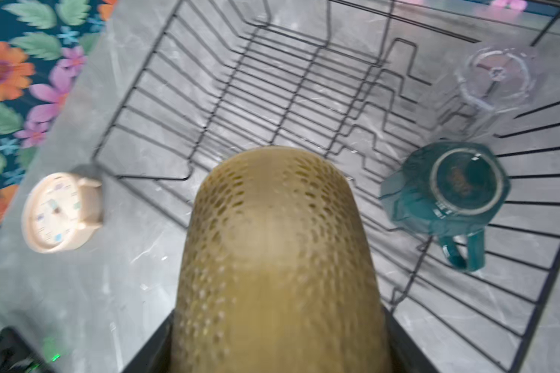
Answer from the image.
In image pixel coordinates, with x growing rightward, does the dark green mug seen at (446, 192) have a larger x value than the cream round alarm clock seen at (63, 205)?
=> yes
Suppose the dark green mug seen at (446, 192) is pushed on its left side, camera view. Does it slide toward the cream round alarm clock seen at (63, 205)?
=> no
